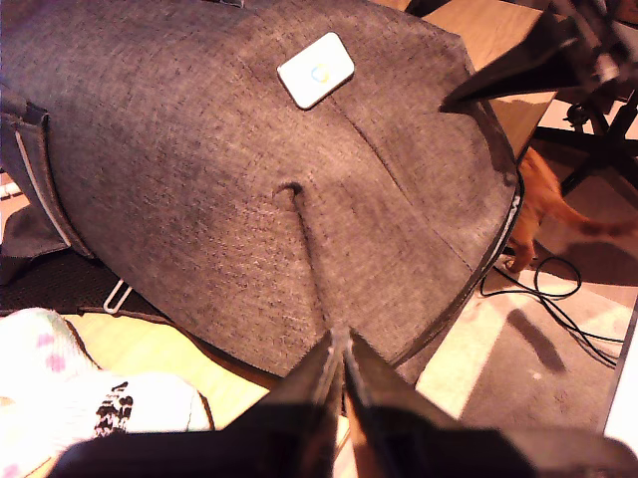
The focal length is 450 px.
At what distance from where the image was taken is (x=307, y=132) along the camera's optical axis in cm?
25.3

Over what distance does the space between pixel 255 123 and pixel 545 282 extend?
1.202m

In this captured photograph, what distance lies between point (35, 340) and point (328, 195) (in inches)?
9.62

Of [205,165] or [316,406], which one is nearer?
[316,406]

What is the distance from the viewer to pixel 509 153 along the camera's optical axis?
34.2 cm

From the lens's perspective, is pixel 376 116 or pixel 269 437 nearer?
pixel 269 437

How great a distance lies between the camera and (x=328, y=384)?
0.333ft

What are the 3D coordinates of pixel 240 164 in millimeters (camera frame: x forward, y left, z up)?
(240, 45, 42)

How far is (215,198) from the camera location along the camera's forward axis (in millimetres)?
246

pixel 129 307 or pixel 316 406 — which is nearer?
pixel 316 406

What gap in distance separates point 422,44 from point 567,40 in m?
0.087

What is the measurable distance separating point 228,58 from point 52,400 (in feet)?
0.830

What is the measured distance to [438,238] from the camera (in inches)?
11.32

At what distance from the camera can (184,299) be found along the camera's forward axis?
0.946 ft

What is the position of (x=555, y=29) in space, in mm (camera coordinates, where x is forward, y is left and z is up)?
(245, -124, 116)

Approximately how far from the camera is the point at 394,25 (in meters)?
0.292

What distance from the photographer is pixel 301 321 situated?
0.255 meters

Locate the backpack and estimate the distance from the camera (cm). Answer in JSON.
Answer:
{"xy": [200, 179], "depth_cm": 24.8}
